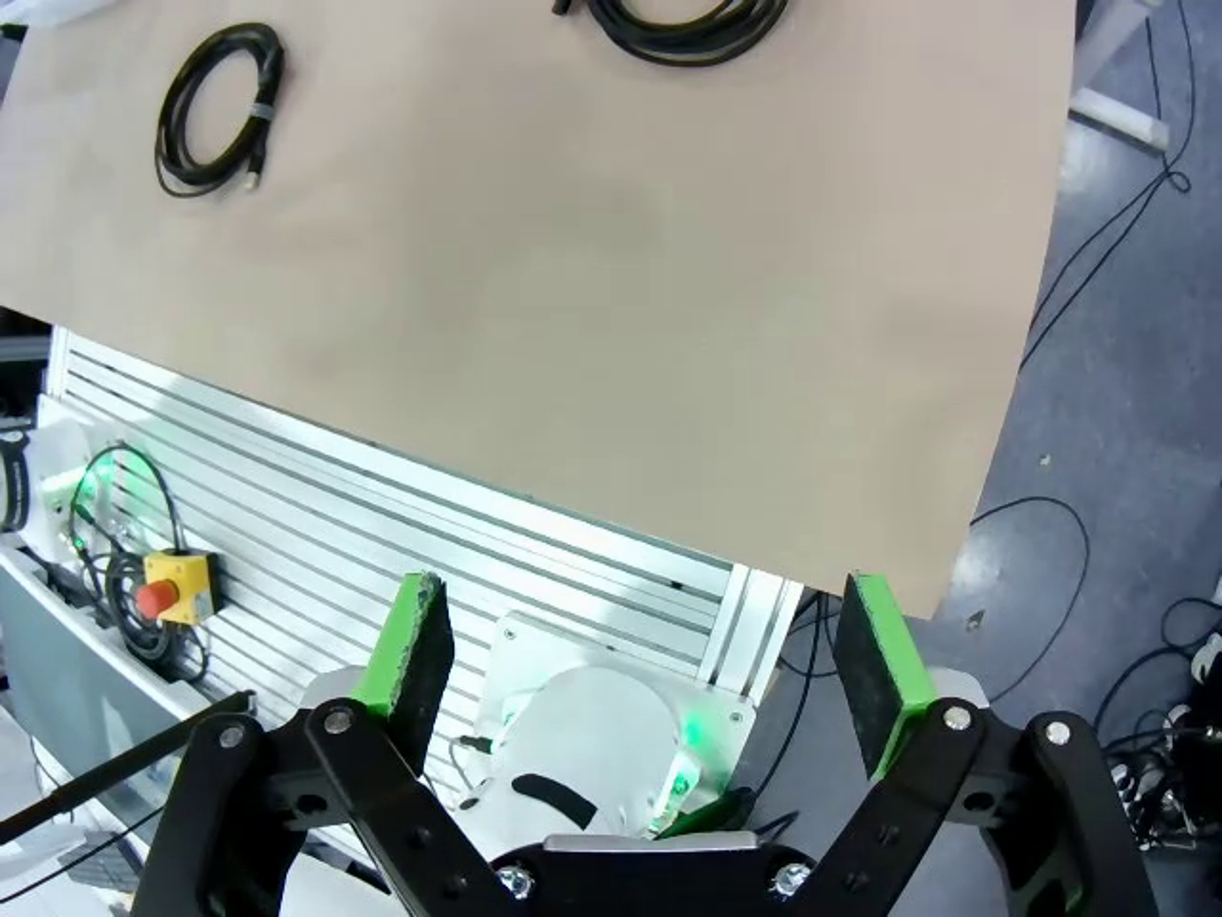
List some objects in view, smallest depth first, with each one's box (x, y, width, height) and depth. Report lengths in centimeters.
coiled black cable: [552, 0, 237, 67], 34.8 cm
coiled black cable: [155, 23, 131, 176], 46.8 cm
coiled black cable: [103, 552, 76, 113], 74.7 cm

